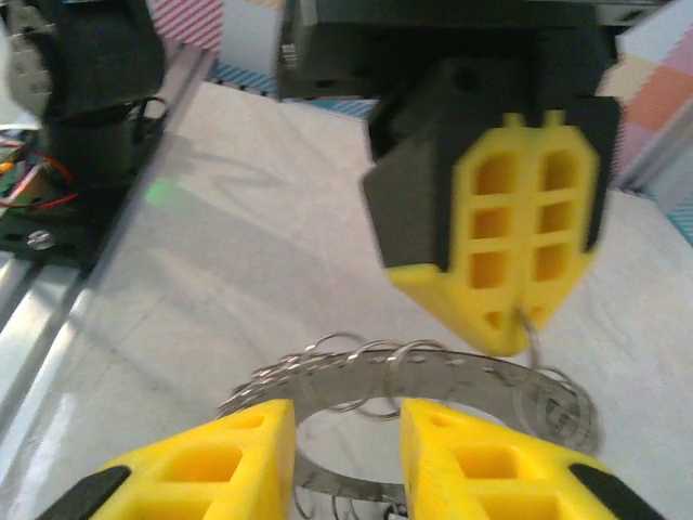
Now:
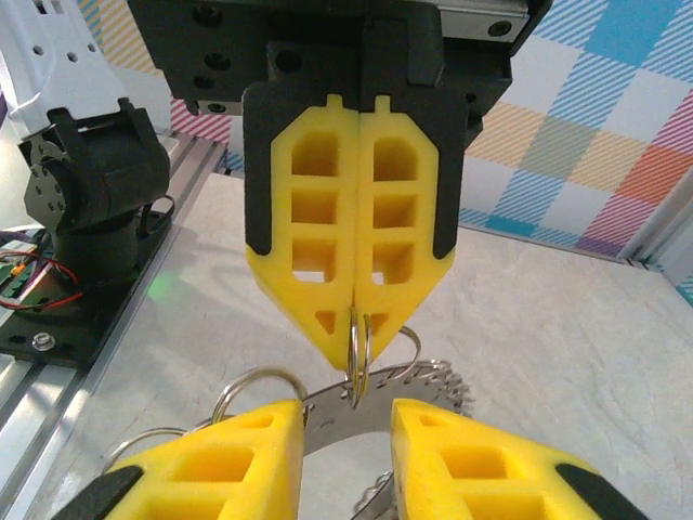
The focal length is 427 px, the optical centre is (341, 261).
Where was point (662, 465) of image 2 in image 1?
[646, 369]
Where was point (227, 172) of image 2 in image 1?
[220, 82]
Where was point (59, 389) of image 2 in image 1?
[62, 287]
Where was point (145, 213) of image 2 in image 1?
[139, 118]
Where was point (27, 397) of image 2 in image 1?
[31, 293]
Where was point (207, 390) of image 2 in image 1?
[214, 292]
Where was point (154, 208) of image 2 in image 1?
[147, 113]
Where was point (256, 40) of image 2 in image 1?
moved
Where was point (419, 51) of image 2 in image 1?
moved
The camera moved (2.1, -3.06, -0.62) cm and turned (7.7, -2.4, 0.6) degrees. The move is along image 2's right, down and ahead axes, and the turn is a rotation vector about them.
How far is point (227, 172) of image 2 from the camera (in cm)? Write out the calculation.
Match in image 1: (220, 82)
Lens distortion: small
With the camera's turn undone = (220, 82) rotated by (-7.7, 2.4, -0.6) degrees = (243, 149)
Disparity in y = 149 − 172 = -23 px
Pixels from centre = 149 − 261 = -112 px
Depth = (focal length × move down − pixels from centre × move ahead) / disparity = (427 × (-3.06) − (-112) × (-0.62)) / (-23) = (-1306.62 − 69.44) / (-23) = -1376.06 / (-23) = 59.8 cm
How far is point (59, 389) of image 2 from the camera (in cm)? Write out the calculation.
Match in image 1: (62, 287)
Lens distortion: small
With the camera's turn undone = (62, 287) rotated by (-7.7, 2.4, -0.6) degrees = (83, 347)
Disparity in y = 347 − 389 = -42 px
Pixels from centre = 347 − 261 = 86 px
Depth = (focal length × move down − pixels from centre × move ahead) / disparity = (427 × (-3.06) − 86 × (-0.62)) / (-42) = (-1306.62 − (-53.32)) / (-42) = -1253.3 / (-42) = 29.8 cm
